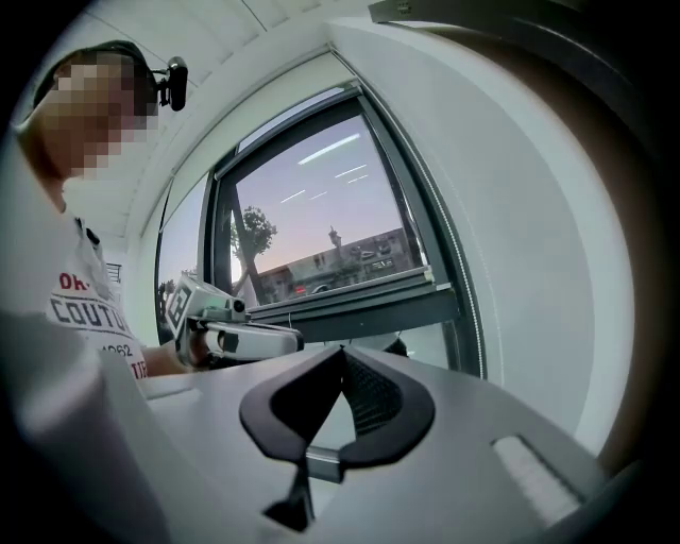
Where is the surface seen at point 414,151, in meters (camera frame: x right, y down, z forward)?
(0.183, -0.300, 0.339)

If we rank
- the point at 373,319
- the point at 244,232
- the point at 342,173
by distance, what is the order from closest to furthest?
the point at 373,319 → the point at 342,173 → the point at 244,232

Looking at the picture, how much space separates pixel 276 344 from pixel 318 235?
1.374ft

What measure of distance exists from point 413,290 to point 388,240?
0.167 m

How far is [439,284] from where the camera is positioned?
12.65 inches

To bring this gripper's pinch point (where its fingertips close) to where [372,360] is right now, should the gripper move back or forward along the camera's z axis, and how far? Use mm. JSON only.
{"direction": "back", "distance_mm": 28}

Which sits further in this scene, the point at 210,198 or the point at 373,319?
the point at 210,198

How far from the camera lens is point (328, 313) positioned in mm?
396

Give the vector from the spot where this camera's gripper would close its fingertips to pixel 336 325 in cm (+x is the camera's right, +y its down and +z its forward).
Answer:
(-1.2, 9.6, 29.3)

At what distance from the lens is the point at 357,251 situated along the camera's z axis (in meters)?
0.466

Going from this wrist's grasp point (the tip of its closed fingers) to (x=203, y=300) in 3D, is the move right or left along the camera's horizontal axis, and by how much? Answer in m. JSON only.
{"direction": "left", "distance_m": 0.155}

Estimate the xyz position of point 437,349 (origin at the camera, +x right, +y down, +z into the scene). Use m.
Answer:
(0.305, 0.265, 0.449)

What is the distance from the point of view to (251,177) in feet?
2.135

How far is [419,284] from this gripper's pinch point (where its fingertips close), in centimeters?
29.5

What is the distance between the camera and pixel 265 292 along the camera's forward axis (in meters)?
0.541

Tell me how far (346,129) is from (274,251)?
1.870ft

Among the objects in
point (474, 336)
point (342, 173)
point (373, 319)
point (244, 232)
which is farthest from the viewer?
point (244, 232)

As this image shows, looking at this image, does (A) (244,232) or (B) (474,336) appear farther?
(A) (244,232)

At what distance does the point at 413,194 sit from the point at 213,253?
31.51 inches

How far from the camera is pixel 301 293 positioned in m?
0.498

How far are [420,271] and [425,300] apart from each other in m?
0.067

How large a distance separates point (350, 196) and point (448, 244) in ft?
1.091

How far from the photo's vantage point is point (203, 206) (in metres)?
0.634

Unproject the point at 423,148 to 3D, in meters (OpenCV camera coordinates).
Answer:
(0.190, -0.287, 0.308)

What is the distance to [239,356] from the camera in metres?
0.127

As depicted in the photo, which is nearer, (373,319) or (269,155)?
(373,319)

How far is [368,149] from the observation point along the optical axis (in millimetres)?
500
